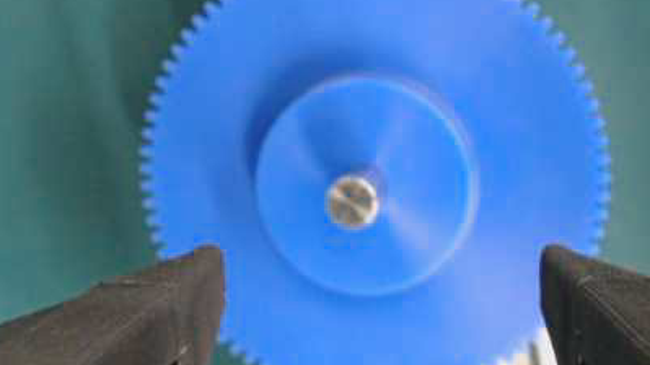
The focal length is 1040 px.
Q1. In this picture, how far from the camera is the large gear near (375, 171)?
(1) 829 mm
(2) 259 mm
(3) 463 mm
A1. (2) 259 mm

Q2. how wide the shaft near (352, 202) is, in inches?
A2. 0.5 in

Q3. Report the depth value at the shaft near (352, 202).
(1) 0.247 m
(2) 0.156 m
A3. (1) 0.247 m

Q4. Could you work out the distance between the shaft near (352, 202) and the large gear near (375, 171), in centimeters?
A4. 1.5 cm

